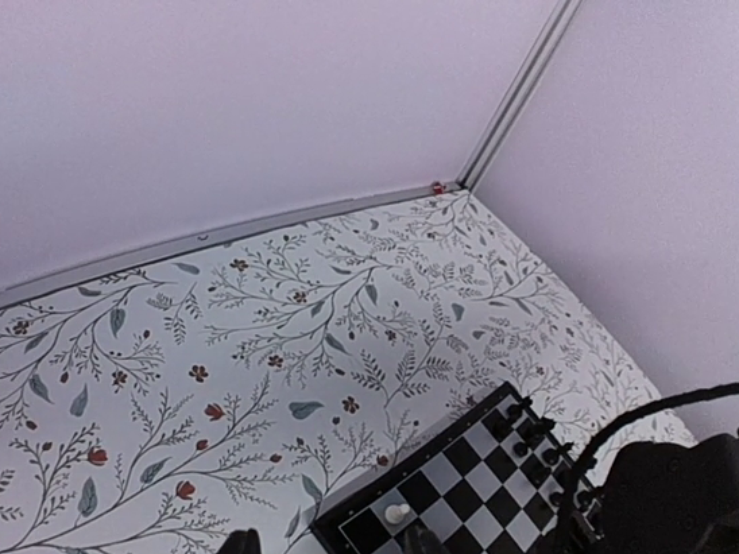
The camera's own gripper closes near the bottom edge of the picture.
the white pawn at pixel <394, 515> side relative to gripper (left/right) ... Right.
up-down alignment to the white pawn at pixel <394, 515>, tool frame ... Down 20.5cm.
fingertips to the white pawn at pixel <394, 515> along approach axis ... 18.0cm.
